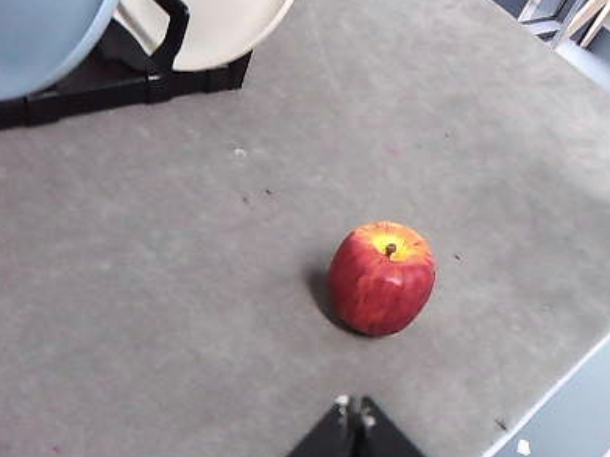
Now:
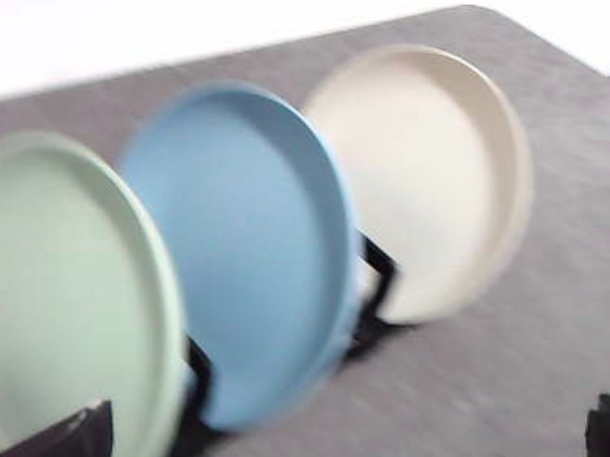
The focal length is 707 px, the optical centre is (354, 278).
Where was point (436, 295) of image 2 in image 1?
[224, 47]
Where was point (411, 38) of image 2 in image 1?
out of view
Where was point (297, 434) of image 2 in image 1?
[75, 139]
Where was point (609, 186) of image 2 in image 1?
[421, 37]
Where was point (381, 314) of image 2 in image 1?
[172, 58]
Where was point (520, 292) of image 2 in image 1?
[317, 90]
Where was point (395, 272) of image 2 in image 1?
[185, 12]
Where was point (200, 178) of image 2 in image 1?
out of view
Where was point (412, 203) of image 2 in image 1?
out of view
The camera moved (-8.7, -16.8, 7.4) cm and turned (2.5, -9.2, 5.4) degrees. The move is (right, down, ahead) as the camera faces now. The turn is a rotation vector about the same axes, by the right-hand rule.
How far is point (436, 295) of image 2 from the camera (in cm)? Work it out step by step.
Same point in image 1: (224, 47)
Lens distortion: small
Without the rotation = (224, 47) rotated by (-2.5, 9.2, -5.4) degrees = (321, 92)
Parallax in y = 92 − 295 = -203 px
Pixels from centre = 92 − 278 = -186 px
Depth = (focal length × move down − pixels from centre × move ahead) / parallax = (707 × (-16.8) − (-186) × 7.4) / (-203) = (-11877.6 − (-1376.4)) / (-203) = -10501.2 / (-203) = 51.7 cm
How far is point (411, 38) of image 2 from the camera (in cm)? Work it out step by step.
Same point in image 1: out of view, so can't triangulate
Estimated depth ≈ 95.1 cm
